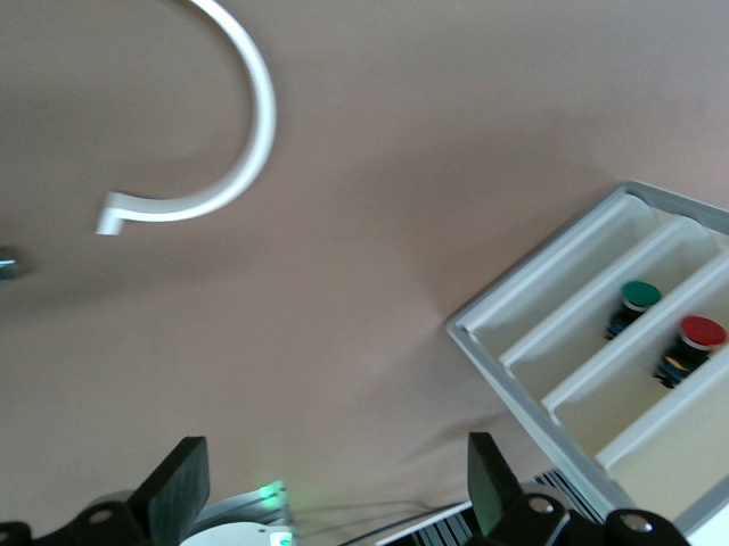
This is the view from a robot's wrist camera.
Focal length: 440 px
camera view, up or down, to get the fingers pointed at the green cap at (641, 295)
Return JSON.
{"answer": "up"}
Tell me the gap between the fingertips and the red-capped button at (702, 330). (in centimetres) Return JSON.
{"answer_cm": 41.4}
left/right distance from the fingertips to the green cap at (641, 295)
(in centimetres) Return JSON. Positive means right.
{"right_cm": 29.9}
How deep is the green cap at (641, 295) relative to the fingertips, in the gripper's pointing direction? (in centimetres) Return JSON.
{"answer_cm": 30.1}
